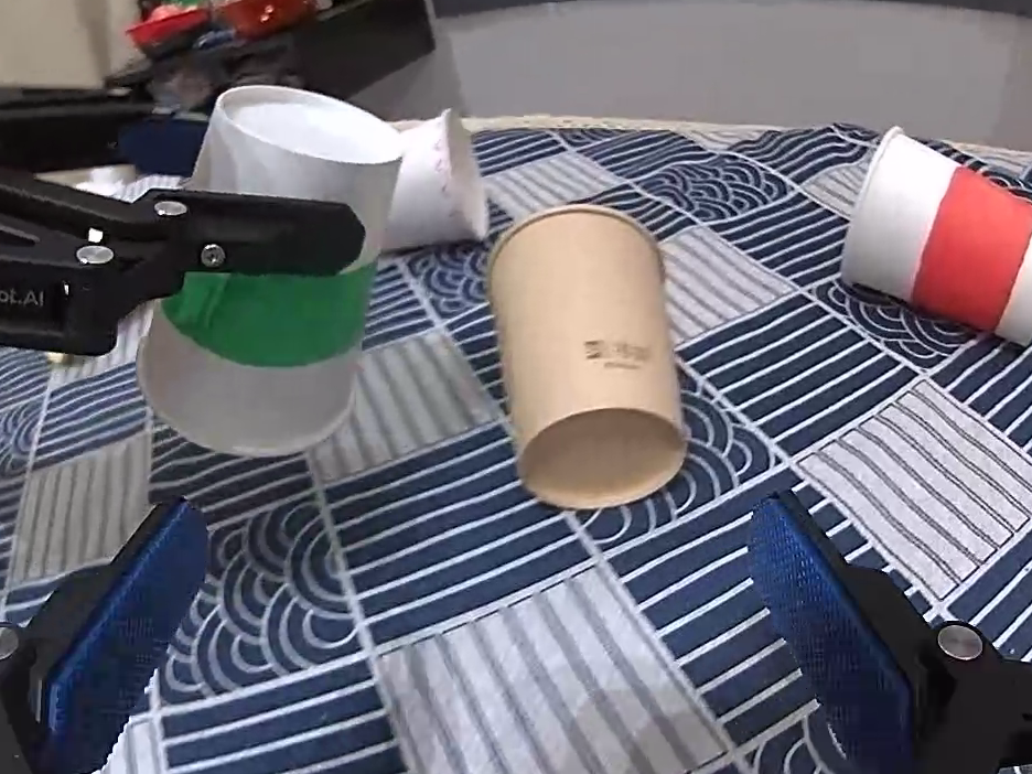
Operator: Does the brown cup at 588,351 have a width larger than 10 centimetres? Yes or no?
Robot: No.
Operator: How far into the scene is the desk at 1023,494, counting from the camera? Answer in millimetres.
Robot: Approximately 162 millimetres.
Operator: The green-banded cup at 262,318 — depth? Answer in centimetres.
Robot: Approximately 16.9 centimetres.
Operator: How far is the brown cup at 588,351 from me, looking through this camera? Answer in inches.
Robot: Approximately 7.5 inches.
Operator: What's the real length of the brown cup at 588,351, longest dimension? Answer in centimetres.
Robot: Approximately 10.3 centimetres.
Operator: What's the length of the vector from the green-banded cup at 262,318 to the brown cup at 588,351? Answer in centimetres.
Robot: Approximately 9.0 centimetres.
